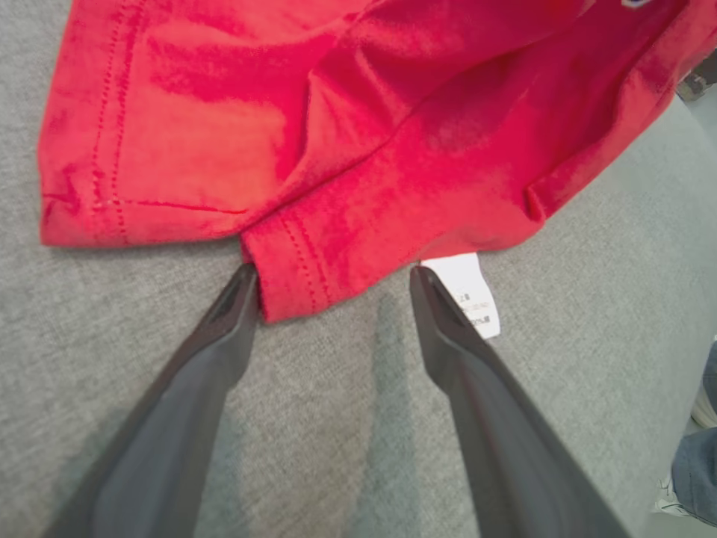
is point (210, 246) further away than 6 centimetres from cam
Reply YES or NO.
YES
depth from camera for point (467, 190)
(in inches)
5.7 inches
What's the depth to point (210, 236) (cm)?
9.5 centimetres
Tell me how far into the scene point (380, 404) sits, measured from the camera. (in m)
0.110 metres
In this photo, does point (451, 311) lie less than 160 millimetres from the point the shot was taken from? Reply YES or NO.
YES
